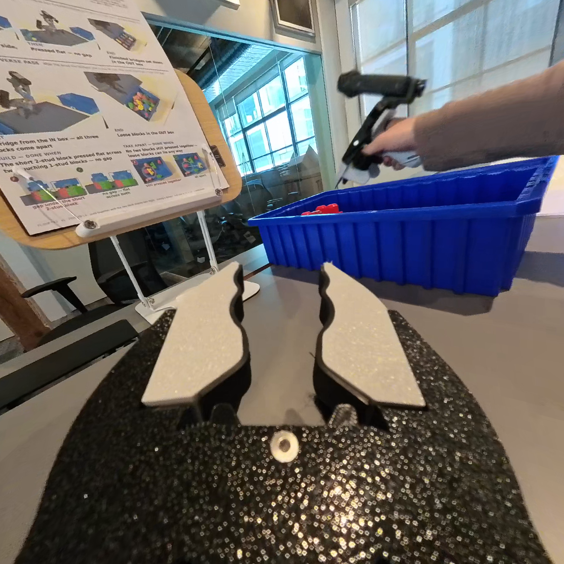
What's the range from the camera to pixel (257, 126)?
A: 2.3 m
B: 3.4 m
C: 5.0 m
C

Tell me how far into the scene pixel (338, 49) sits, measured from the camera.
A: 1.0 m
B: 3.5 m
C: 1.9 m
B

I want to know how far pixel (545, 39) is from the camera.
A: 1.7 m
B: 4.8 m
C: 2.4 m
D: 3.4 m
C

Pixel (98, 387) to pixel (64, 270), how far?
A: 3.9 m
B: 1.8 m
A

